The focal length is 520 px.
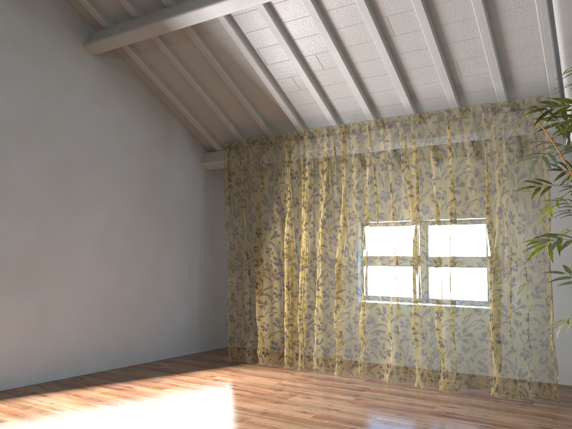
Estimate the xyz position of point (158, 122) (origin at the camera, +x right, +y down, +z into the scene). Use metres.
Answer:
(-1.49, -1.07, 6.09)

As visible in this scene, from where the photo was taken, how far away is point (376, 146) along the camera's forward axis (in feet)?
45.1

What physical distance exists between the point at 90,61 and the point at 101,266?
2.09 meters

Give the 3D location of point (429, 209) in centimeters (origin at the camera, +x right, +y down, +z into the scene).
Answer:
(355, -12, 1287)

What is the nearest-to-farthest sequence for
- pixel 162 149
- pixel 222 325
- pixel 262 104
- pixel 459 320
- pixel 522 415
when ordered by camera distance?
pixel 522 415
pixel 262 104
pixel 162 149
pixel 222 325
pixel 459 320

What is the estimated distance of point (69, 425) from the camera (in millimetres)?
3497

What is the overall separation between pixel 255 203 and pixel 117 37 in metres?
11.8

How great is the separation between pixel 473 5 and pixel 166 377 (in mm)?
4226

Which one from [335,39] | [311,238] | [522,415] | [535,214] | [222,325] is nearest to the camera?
[522,415]

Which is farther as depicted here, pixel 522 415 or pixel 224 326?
pixel 224 326

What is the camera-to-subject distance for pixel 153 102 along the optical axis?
6044 millimetres

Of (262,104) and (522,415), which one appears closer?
(522,415)

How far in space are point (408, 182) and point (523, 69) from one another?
15.3m

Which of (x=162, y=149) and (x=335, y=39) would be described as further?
(x=162, y=149)

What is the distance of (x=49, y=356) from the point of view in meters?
4.82

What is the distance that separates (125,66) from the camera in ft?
18.8

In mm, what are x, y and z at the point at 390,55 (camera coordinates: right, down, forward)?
(926, -1410, 4624)

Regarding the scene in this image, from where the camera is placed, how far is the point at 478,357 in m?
11.4

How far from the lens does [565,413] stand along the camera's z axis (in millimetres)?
3934

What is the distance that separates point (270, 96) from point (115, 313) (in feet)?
9.21

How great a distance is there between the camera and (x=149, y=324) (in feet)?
19.2

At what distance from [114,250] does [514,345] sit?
8612 millimetres

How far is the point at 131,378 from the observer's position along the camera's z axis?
16.4ft
